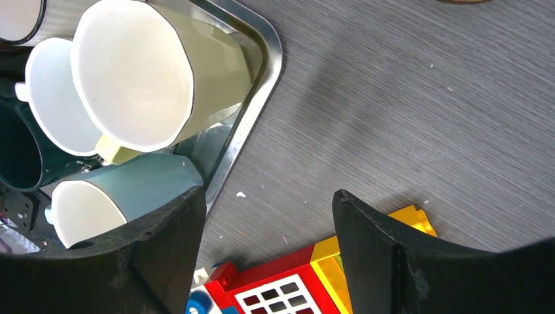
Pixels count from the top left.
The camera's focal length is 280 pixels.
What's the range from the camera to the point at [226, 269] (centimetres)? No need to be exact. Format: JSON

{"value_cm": 30}

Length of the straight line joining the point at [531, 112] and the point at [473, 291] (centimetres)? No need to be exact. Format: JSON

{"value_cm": 21}

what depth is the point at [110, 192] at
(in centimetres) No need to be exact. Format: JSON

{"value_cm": 20}

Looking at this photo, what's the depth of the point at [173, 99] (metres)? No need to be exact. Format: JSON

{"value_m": 0.21}

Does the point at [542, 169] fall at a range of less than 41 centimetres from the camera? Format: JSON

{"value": true}

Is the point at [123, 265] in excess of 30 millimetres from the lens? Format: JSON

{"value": true}

